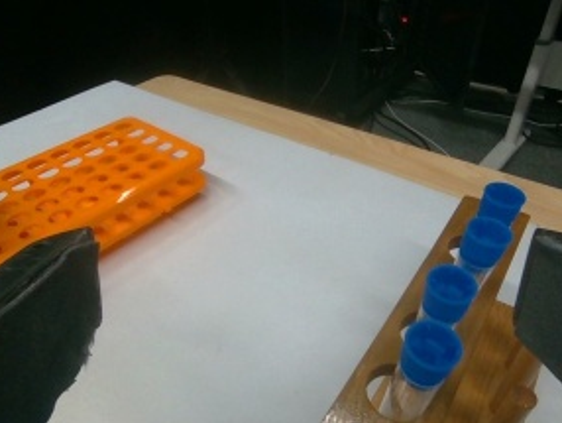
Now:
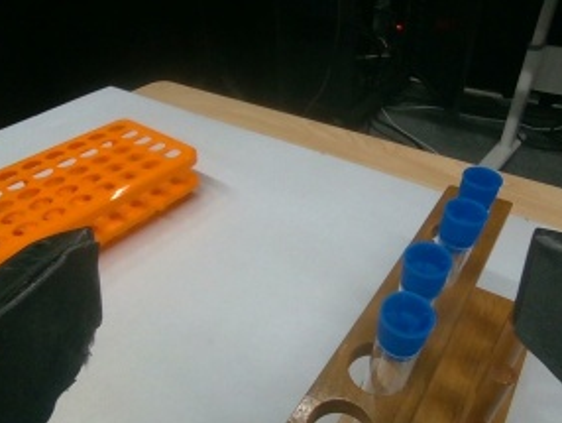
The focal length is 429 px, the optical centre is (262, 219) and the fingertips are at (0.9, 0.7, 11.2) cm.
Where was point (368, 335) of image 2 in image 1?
[388, 356]
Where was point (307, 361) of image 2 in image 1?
[318, 370]
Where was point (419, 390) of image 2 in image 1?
[440, 414]
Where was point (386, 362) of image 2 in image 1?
[407, 388]
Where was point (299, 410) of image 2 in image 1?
out of view
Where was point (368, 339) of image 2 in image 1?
[388, 360]
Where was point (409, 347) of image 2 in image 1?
[434, 378]
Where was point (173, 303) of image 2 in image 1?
[181, 308]
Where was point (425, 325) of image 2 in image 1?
[451, 356]
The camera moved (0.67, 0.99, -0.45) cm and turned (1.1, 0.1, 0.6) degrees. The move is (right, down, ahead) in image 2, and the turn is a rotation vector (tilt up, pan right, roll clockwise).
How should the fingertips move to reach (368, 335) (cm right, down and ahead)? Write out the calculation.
Match in image 1: (388, 356)
Lens distortion: small
Without the rotation = (388, 356) rotated by (-1.1, -0.1, -0.6) degrees = (389, 364)
Parallax in y = 364 − 335 = 29 px
Pixels from centre = 364 − 219 = 145 px
Depth = (focal length × move down − pixels from centre × move ahead) ÷ parallax = (429 × 0.99 − 145 × (-0.45)) ÷ 29 = (424.71 − (-65.25)) ÷ 29 = 489.96 ÷ 29 = 16.9 cm
Right of the camera = (x − centre x) × depth ÷ focal length = (368 − 262) × 16.9 ÷ 429 = 4.2 cm
Down from the camera = (y − centre y) × depth ÷ focal length = (335 − 219) × 16.9 ÷ 429 = 4.6 cm
From the fingertips = (right, down, depth) − fingertips = (4.2, 4.6, 16.9) − (0.9, 0.7, 11.2) = (3.3, 3.9, 5.7) cm
Is that point where the fingertips would close? no
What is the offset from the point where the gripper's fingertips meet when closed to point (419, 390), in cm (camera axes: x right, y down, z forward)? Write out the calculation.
Match in image 1: (440, 414)
Lens distortion: small
Without the rotation = (440, 414) rotated by (-1.1, -0.1, -0.6) degrees = (443, 422)
Parallax in y = 422 − 390 = 32 px
Pixels from centre = 422 − 219 = 203 px
Depth = (focal length × move down − pixels from centre × move ahead) ÷ parallax = (429 × 0.99 − 203 × (-0.45)) ÷ 32 = (424.71 − (-91.35)) ÷ 32 = 516.06 ÷ 32 = 16.1 cm
Right of the camera = (x − centre x) × depth ÷ focal length = (419 − 262) × 16.1 ÷ 429 = 5.9 cm
Down from the camera = (y − centre y) × depth ÷ focal length = (390 − 219) × 16.1 ÷ 429 = 6.4 cm
From the fingertips = (right, down, depth) − fingertips = (5.9, 6.4, 16.1) − (0.9, 0.7, 11.2) = (5.0, 5.7, 4.9) cm
Is that point where the fingertips would close? no
